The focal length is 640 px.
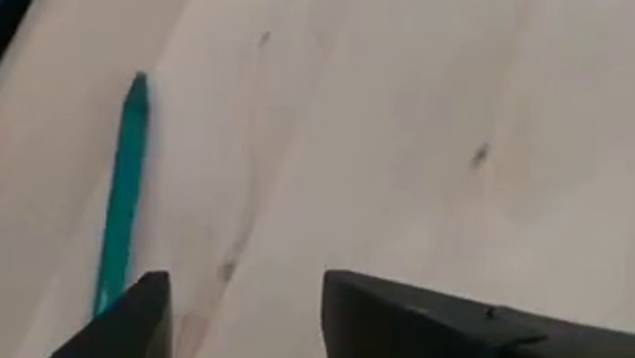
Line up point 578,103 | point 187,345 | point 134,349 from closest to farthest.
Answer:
point 134,349
point 187,345
point 578,103

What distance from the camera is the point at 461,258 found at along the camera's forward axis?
0.601 ft

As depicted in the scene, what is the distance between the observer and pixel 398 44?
0.20 meters

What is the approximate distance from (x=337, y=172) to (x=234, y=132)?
32mm

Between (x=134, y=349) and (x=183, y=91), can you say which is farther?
(x=183, y=91)

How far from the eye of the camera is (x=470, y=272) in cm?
18.2

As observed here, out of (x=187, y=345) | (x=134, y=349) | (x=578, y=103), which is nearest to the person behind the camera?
(x=134, y=349)

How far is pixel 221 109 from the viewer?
0.632 feet

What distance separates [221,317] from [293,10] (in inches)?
3.79

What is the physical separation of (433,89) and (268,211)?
60 mm

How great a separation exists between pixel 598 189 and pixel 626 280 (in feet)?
0.08

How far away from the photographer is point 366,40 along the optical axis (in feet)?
0.65

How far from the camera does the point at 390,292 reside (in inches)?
3.90

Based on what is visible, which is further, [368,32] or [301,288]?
[368,32]

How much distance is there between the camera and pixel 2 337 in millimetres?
173

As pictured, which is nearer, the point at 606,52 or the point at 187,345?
the point at 187,345

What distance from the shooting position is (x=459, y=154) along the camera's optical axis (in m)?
0.19

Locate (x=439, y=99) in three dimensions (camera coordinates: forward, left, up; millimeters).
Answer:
(195, -34, 23)

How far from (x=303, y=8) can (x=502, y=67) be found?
6.1 centimetres

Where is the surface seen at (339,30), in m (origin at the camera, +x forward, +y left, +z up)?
(0.200, -0.006, 0.045)

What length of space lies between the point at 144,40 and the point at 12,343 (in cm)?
10.1

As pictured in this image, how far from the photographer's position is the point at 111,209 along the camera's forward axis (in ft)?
0.60

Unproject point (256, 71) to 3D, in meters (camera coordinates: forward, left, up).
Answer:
(0.196, 0.019, 0.033)
